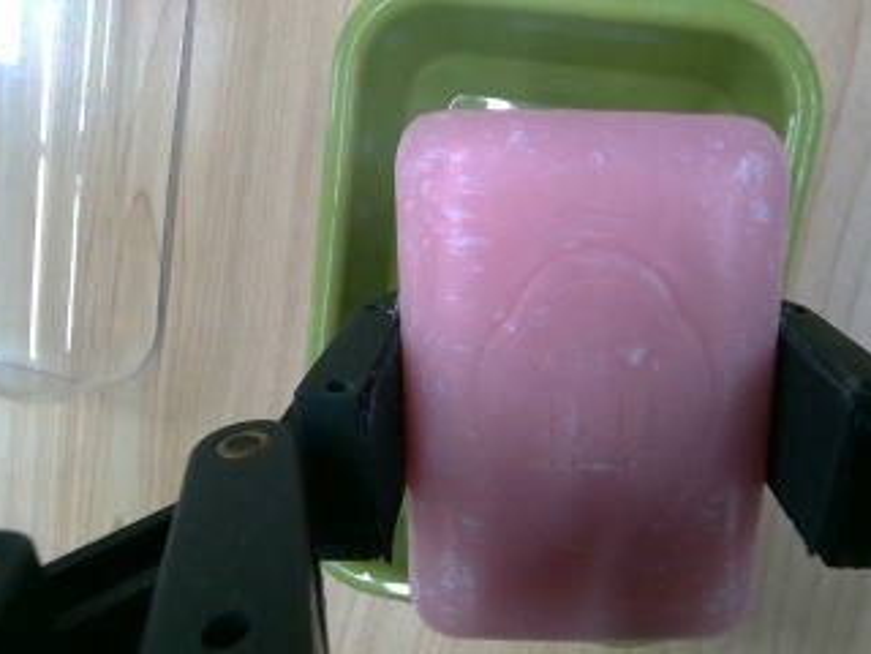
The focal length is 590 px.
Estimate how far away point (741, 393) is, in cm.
7.1
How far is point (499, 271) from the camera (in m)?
0.066
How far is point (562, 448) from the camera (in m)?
0.070
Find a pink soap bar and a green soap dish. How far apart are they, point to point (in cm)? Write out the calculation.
Pink soap bar: at (592, 224), depth ≈ 6.5 cm
Green soap dish: at (630, 55), depth ≈ 11.5 cm
Gap in the image plane ≈ 4.4 cm
Depth gap = 11.5 - 6.5 = 5.0 cm
Distance = sqrt(gap in the image plane^2 + depth gap^2) = sqrt(4.4^2 + 5.0^2) = 6.7 cm
